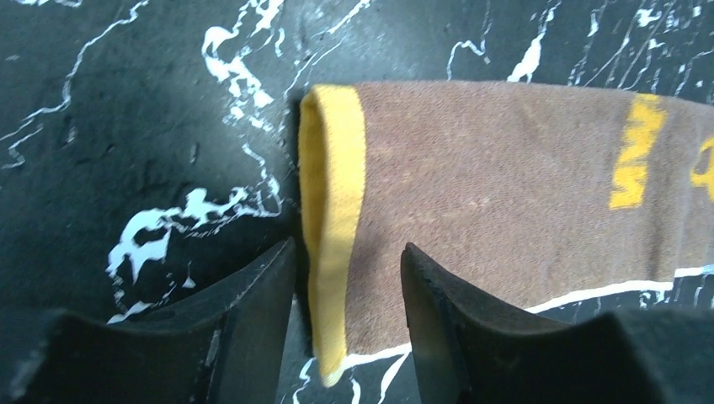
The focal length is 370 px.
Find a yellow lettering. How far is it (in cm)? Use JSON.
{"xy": [646, 118], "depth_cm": 21.8}
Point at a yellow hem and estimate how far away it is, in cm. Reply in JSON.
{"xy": [331, 134], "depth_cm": 12.9}
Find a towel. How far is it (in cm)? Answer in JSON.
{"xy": [541, 181], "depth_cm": 19.3}
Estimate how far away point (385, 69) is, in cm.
15.3
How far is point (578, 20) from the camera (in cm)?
19.4
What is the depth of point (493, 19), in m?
0.17
